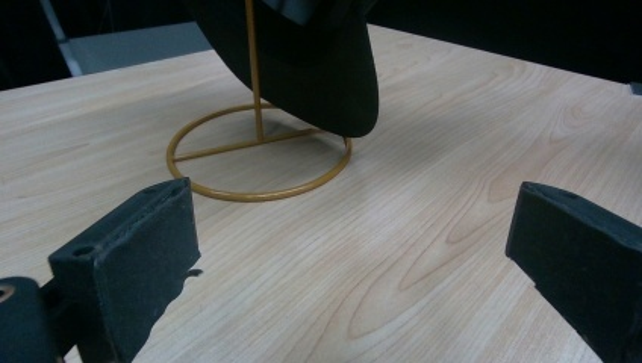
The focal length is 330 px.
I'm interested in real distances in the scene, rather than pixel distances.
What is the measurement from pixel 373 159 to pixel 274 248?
0.12 metres

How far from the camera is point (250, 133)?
31.0 centimetres

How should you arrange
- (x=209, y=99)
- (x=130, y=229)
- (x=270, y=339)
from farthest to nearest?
(x=209, y=99), (x=270, y=339), (x=130, y=229)

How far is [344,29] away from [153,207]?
6.51 inches

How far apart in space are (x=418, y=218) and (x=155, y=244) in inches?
7.14

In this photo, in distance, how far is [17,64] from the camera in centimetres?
158.8

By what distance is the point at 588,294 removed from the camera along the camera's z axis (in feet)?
0.22

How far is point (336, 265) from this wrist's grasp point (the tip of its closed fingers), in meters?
0.09

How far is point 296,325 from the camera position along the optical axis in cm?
16.0

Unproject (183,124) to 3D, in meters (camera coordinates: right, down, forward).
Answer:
(-0.136, -0.057, 0.325)

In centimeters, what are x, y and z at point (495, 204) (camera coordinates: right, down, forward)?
(12.5, 1.6, 23.4)

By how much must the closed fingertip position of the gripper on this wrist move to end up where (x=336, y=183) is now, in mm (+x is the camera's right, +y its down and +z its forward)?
(2, -6, 138)

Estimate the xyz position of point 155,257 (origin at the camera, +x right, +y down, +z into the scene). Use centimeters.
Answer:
(-3.7, 1.7, 7.4)

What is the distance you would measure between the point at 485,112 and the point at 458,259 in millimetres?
225

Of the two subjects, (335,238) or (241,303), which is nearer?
(241,303)

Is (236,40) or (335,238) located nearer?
(335,238)

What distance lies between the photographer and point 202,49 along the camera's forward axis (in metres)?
1.76

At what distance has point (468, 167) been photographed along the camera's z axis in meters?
0.27

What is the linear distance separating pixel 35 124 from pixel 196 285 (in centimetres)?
28.3

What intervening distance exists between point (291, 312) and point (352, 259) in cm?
4.8

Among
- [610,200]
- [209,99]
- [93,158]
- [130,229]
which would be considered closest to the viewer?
[130,229]

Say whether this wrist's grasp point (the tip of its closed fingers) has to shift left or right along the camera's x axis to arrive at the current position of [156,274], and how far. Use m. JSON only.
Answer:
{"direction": "left", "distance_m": 0.047}

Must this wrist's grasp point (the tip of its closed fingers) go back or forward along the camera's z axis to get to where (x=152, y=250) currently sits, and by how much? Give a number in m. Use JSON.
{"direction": "back", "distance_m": 0.041}

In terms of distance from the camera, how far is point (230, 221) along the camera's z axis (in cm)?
21.8

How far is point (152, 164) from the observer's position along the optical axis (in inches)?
10.63

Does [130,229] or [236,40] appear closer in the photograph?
[130,229]

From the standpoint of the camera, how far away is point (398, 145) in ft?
0.98
